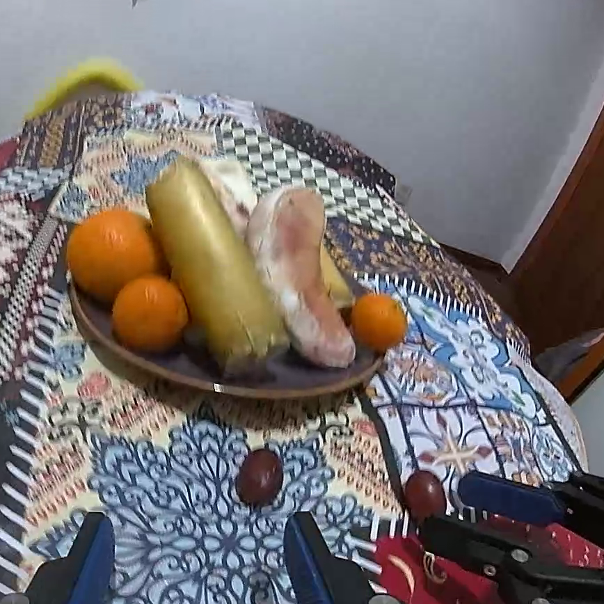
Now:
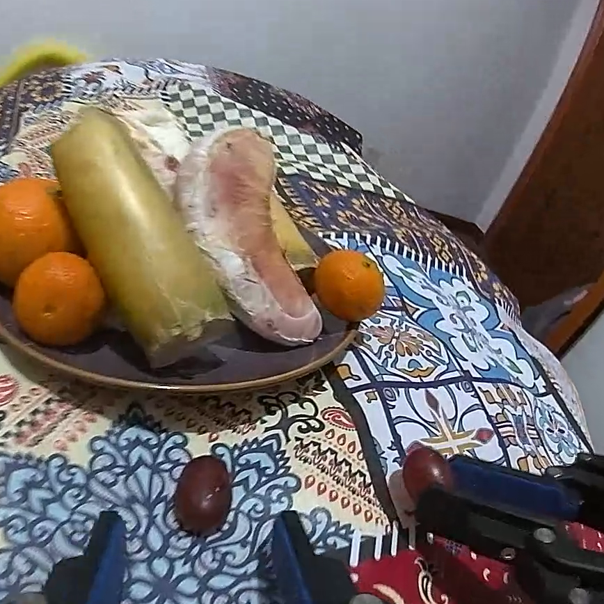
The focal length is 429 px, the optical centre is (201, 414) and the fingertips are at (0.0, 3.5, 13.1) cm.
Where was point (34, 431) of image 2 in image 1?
[125, 418]
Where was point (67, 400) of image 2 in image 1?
[150, 396]
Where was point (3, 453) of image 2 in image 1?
[99, 434]
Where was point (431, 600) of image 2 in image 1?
[433, 574]
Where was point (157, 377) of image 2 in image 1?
[227, 384]
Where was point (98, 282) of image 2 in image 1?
[184, 305]
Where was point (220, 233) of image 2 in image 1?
[281, 274]
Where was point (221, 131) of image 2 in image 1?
[282, 185]
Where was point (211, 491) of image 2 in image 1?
[268, 473]
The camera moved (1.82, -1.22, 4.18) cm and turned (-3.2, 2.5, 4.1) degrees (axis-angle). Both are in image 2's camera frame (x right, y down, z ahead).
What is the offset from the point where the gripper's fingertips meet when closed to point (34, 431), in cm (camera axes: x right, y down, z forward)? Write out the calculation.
Match in image 1: (125, 418)
Lens distortion: too large to triangulate
Depth by eye ≈ 14.9 cm
Right of the camera ≈ -6.1 cm
Down from the camera ≈ 0.6 cm
From the fingertips = (right, down, depth) - fingertips = (-6.1, 0.6, 14.9) - (0.0, 3.5, 13.1) = (-6.1, -2.9, 1.8) cm
If I closed now, would that point be between the fingertips? no
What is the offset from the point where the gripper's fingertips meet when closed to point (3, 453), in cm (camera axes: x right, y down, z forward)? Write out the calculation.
Match in image 1: (99, 434)
Lens distortion: too large to triangulate
Depth by eye ≈ 14.0 cm
Right of the camera ≈ -7.0 cm
Down from the camera ≈ 1.4 cm
From the fingertips = (right, down, depth) - fingertips = (-7.0, 1.4, 14.0) - (0.0, 3.5, 13.1) = (-7.0, -2.1, 0.9) cm
If I closed now, would that point be between the fingertips? no
